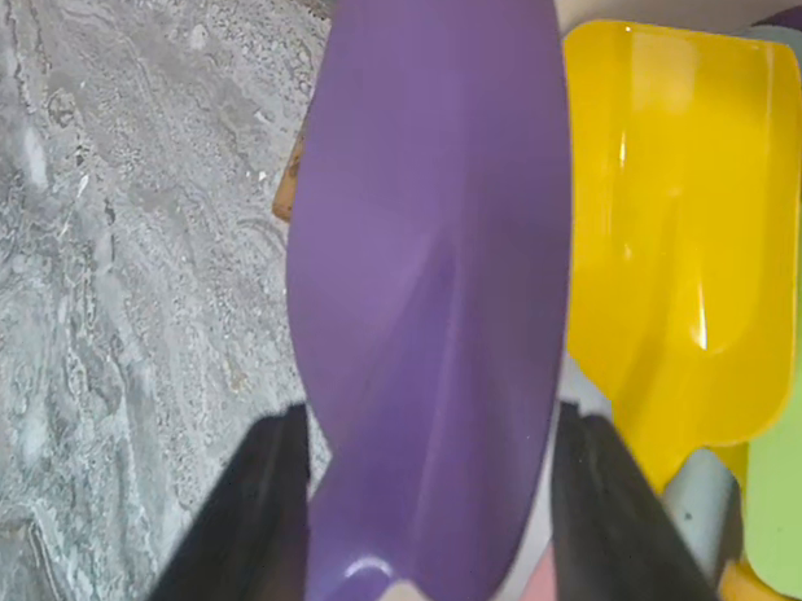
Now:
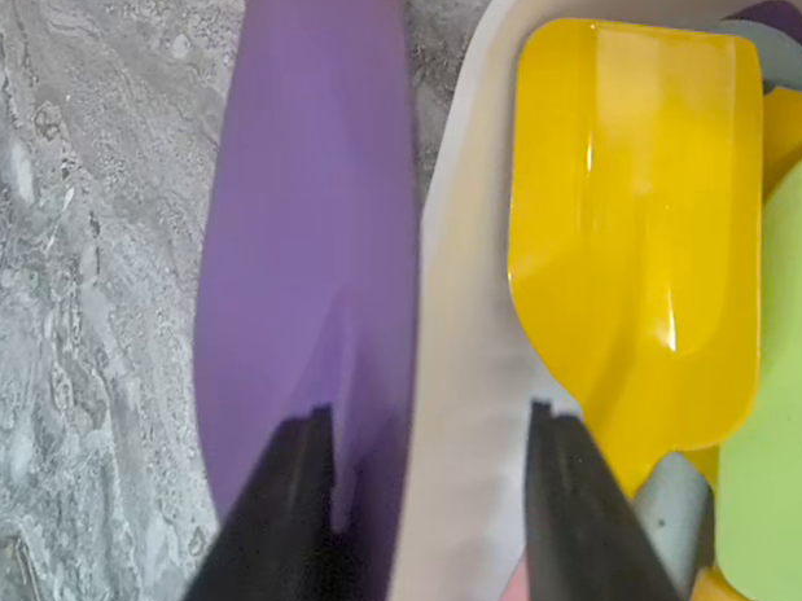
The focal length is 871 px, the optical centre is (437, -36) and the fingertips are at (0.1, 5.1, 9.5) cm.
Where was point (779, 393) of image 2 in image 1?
out of view
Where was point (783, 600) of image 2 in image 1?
out of view
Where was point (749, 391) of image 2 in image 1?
[782, 389]
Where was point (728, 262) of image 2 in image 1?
[762, 263]
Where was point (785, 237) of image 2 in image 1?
out of view
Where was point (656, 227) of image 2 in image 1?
[688, 228]
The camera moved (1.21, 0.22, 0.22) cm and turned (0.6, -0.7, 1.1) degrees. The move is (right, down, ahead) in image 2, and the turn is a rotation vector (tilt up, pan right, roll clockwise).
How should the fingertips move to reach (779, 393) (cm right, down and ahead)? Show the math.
Match in image 1: out of view, so can't triangulate
Depth by eye ≈ 18.5 cm
Right of the camera ≈ 7.3 cm
Down from the camera ≈ 8.5 cm
From the fingertips = (right, down, depth) − fingertips = (7.3, 8.5, 18.5) − (0.1, 5.1, 9.5) = (7.2, 3.4, 9.0) cm
Between the fingers? no
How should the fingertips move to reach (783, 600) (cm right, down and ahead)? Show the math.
Match in image 1: out of view, so can't triangulate
Depth by eye ≈ 17.7 cm
Right of the camera ≈ 7.1 cm
Down from the camera ≈ 12.1 cm
From the fingertips = (right, down, depth) − fingertips = (7.1, 12.1, 17.7) − (0.1, 5.1, 9.5) = (7.0, 7.0, 8.2) cm
Between the fingers? no
